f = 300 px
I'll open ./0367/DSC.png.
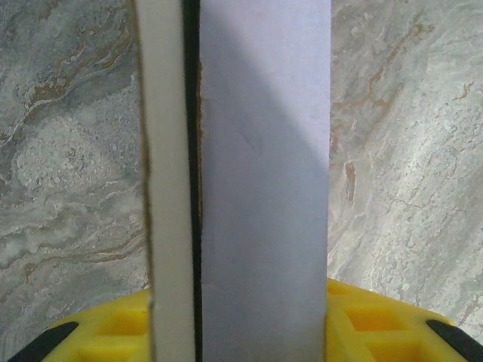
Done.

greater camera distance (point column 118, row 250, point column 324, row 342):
point column 118, row 250
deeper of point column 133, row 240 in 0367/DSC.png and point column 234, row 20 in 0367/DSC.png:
point column 133, row 240 in 0367/DSC.png
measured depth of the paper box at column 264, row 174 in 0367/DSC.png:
64 mm
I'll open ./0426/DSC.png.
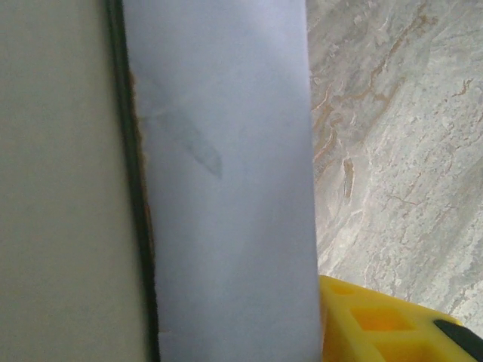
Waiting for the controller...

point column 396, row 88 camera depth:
180 mm
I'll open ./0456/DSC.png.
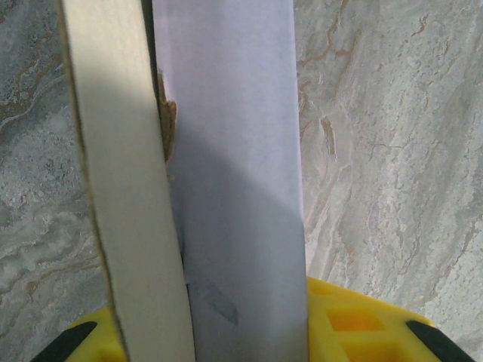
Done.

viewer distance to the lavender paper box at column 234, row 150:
60 mm
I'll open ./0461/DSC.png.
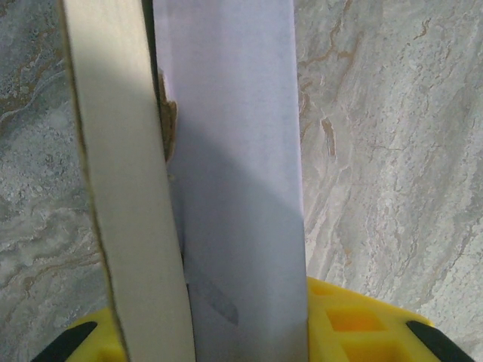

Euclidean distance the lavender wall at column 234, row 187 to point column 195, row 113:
17 mm
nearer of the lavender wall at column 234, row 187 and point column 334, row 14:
the lavender wall at column 234, row 187
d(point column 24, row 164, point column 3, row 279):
81 mm
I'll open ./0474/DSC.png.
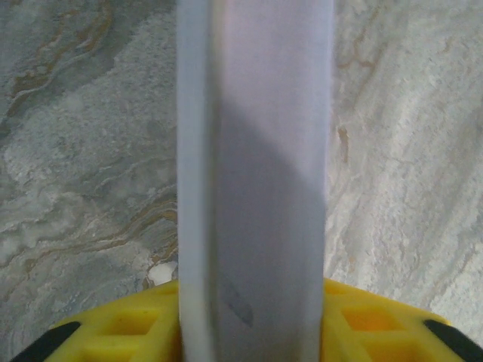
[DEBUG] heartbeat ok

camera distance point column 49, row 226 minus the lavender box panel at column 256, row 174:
137 mm
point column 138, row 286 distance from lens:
201 mm
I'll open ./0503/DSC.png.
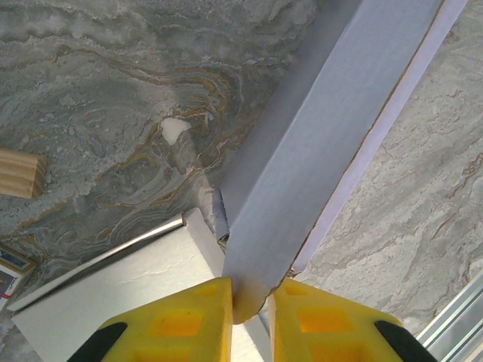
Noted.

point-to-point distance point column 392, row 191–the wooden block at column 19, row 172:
286 mm
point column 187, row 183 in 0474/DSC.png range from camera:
61 mm
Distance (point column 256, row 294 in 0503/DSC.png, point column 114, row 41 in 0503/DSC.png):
204 mm
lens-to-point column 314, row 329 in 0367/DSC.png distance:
67 mm
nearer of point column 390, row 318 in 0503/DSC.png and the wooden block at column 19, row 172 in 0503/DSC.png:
point column 390, row 318 in 0503/DSC.png
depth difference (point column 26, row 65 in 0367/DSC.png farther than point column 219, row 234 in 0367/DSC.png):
130 mm
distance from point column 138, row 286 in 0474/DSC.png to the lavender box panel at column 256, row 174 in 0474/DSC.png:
175 mm
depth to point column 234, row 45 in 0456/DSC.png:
59 mm
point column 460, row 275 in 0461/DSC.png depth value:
199 mm
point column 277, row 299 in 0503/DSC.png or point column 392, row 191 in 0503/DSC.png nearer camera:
point column 277, row 299 in 0503/DSC.png
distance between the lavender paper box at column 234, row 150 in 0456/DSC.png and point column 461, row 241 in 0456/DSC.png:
205 mm
